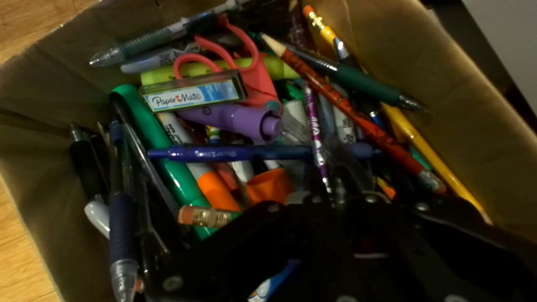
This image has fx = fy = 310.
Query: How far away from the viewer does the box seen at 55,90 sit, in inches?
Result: Estimated at 6.7 in.
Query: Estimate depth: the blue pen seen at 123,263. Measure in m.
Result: Looks like 0.126 m.
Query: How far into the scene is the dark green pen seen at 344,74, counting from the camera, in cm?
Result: About 18.3 cm.
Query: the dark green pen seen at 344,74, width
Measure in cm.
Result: It measures about 1.3 cm.
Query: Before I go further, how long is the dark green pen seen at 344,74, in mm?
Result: That's around 77 mm.
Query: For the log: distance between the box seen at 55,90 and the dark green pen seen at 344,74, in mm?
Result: Roughly 164 mm.
